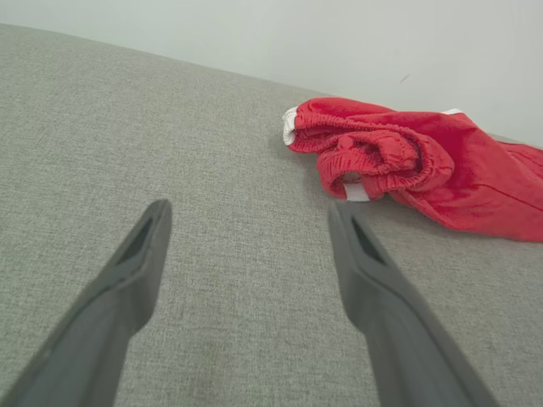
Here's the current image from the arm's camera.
Question: How far into the scene is the spot at (46, 137), counting from the camera? Answer in inches. Digits only.
Answer: 9.5

Question: Where along the depth axis is the spot at (245, 96), counting from the camera? Answer in inches. Digits only.
Answer: 14.6

Question: Measure the spot at (244, 201) to the spot at (258, 7), straight line. Answer in inches. Digits only.
Answer: 15.7

